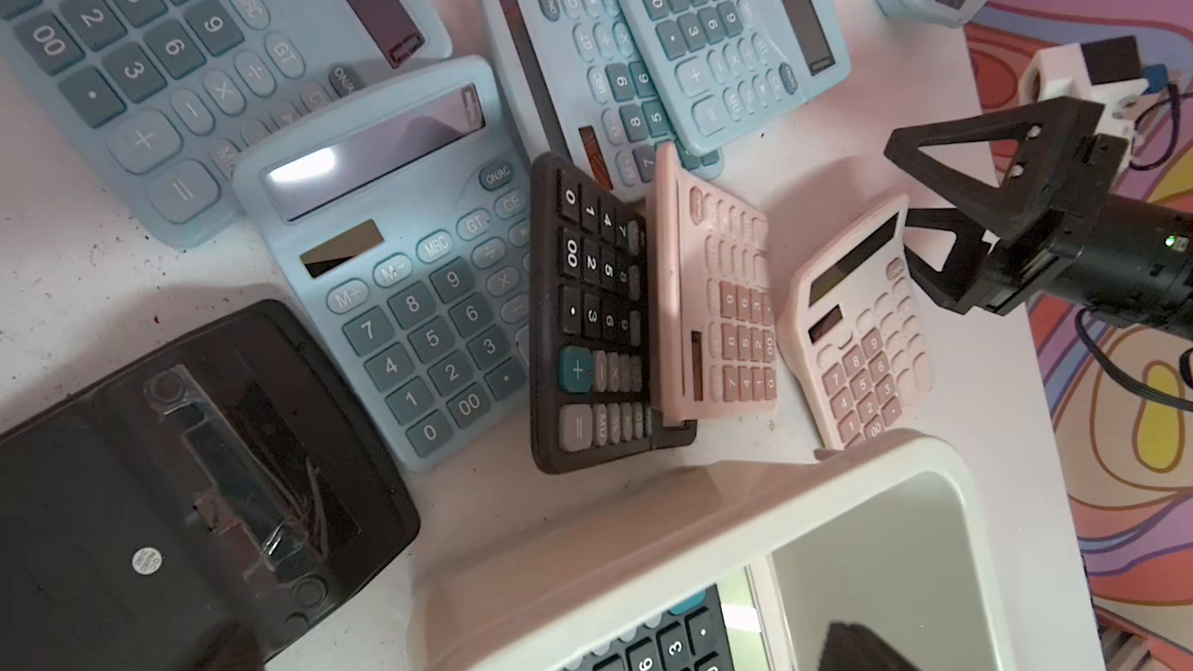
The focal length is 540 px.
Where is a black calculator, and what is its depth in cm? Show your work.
Location: (595, 422)
Edges: (550, 153), (619, 457)
Size in pixels = sqrt((619 - 550)^2 + (457 - 153)^2) = 312 px
Actual size ≈ 12.2 cm
Depth = focal length * actual size / size in pixels = 540 * 12.2 / 312 = 21.1 cm
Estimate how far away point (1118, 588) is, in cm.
53.1
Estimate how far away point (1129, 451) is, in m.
0.497
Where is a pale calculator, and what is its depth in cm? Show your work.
Location: (718, 357)
Edges: (710, 184), (716, 417)
Size in pixels = sqrt((716 - 710)^2 + (417 - 184)^2) = 233 px
Actual size ≈ 11.2 cm
Depth = focal length * actual size / size in pixels = 540 * 11.2 / 233 = 26.0 cm
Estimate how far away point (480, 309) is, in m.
0.253
